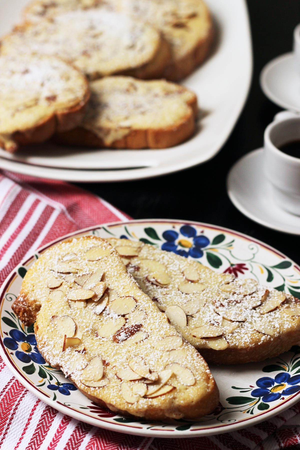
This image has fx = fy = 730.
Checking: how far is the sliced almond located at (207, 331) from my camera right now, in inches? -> 17.7
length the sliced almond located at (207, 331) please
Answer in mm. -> 20
